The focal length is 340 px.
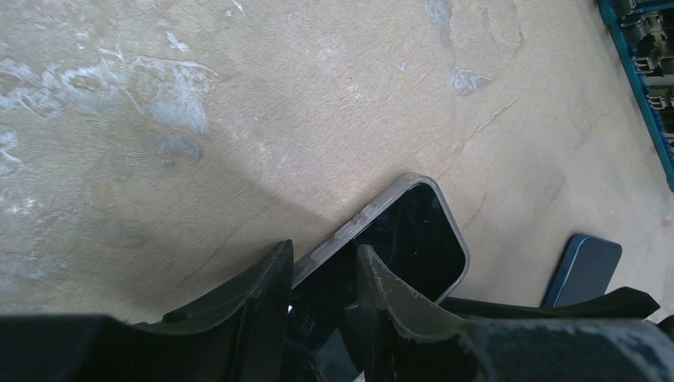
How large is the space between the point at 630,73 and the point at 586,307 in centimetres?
17.0

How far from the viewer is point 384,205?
158 millimetres

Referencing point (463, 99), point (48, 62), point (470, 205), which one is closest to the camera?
point (48, 62)

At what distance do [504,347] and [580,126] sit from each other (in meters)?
0.258

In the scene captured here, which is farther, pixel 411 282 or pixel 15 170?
pixel 411 282

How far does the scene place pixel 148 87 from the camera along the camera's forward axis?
11.3 centimetres

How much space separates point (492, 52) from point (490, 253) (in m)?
0.123

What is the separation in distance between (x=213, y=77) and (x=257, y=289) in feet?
0.252

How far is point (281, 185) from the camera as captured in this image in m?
0.143

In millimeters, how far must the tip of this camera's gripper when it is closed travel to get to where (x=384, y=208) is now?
34

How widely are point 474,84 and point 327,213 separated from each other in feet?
0.340

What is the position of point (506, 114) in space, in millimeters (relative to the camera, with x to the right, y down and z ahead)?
(95, -45, 196)

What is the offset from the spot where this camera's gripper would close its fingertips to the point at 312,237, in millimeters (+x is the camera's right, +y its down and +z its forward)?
(-6, -4, 9)

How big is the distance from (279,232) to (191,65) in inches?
2.87

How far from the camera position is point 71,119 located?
0.346 ft

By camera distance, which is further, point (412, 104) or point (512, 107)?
point (512, 107)

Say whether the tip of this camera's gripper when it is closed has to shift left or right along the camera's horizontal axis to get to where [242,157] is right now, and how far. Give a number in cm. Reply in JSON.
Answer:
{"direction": "left", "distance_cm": 3.1}

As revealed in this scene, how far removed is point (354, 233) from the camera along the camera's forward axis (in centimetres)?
15.6

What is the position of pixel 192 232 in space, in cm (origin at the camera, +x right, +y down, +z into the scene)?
(-5.8, 1.5, 13.1)

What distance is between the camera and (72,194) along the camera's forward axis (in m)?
0.110

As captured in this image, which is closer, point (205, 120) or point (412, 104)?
point (205, 120)

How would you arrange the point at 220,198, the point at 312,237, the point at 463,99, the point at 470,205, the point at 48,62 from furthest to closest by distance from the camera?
1. the point at 470,205
2. the point at 463,99
3. the point at 312,237
4. the point at 220,198
5. the point at 48,62

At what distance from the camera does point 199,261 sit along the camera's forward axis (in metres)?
0.135

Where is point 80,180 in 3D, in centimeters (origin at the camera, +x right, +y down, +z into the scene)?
(-8.6, -0.4, 11.0)

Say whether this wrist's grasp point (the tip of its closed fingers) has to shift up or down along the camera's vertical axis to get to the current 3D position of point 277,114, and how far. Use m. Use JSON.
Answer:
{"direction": "up", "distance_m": 0.056}

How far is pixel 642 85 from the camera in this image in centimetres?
24.4

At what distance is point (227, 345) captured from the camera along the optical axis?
0.204 feet
